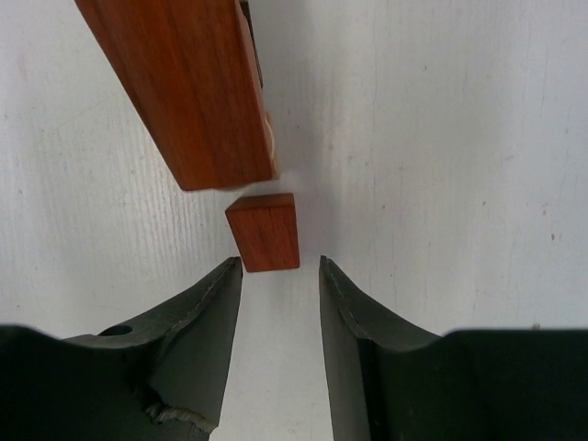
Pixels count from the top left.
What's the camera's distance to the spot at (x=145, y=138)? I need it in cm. 18.3cm.
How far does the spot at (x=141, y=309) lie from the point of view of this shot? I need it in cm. 20.3cm.
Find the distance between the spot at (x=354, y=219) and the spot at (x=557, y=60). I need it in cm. 12.9cm.
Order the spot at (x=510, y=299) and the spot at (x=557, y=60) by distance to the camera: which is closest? The spot at (x=557, y=60).
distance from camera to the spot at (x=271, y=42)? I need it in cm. 17.5cm.
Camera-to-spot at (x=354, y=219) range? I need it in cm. 19.4cm.
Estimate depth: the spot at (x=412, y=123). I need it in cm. 18.5cm.
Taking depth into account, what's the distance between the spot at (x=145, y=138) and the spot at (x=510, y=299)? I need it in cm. 22.1cm.
